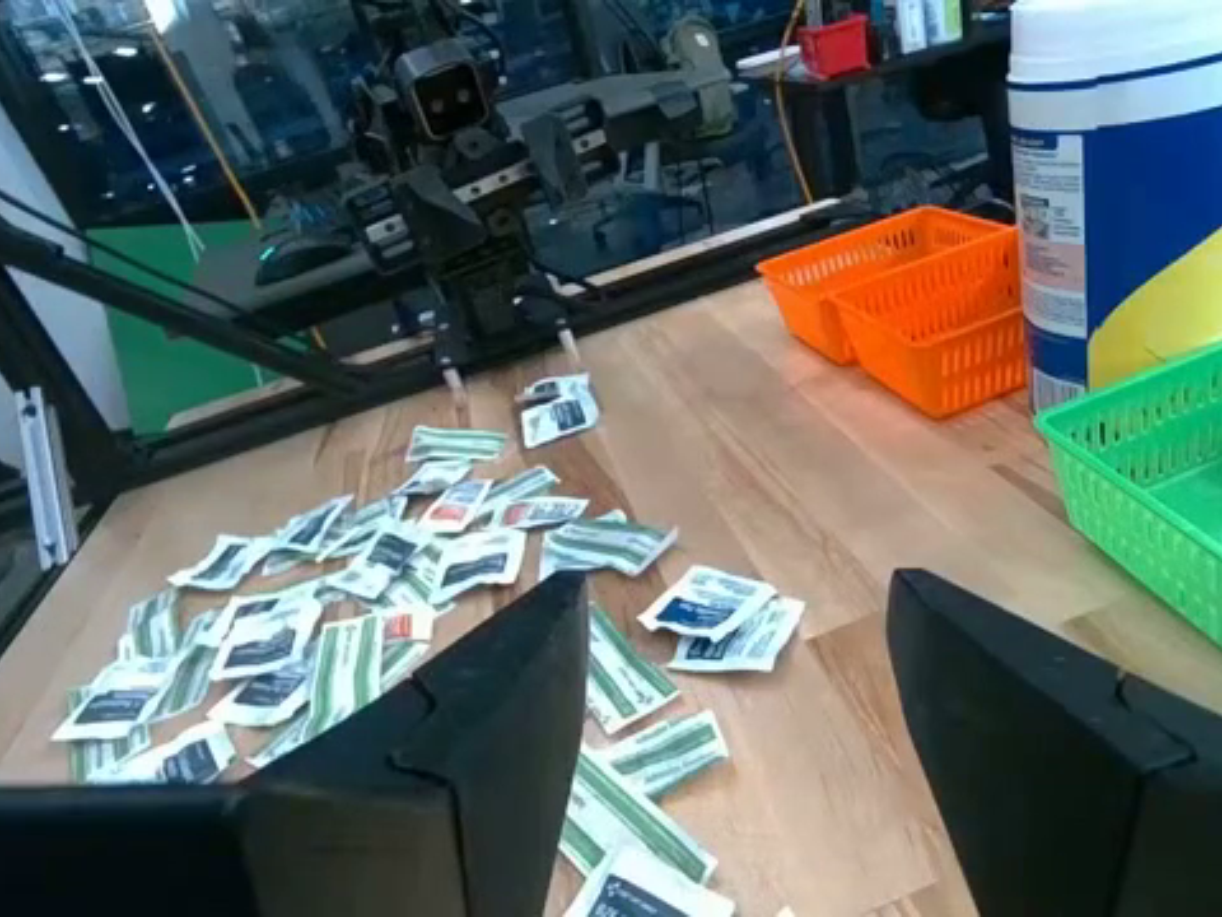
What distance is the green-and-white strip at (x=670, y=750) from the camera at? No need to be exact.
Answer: The depth of the green-and-white strip at (x=670, y=750) is 32 cm.
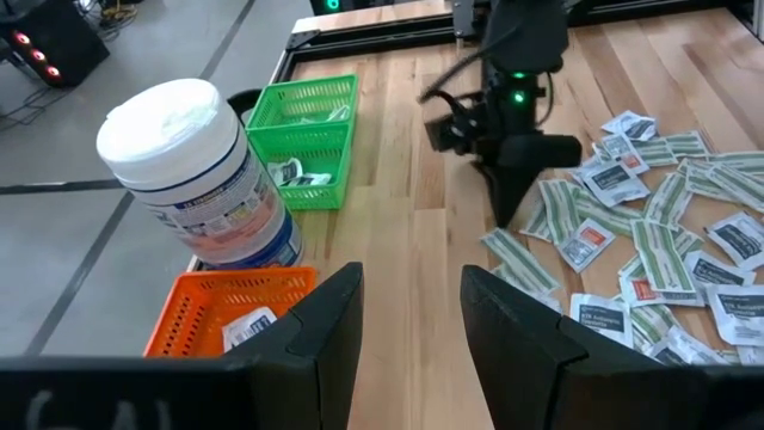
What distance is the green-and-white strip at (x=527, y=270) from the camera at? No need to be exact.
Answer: The depth of the green-and-white strip at (x=527, y=270) is 41 cm.
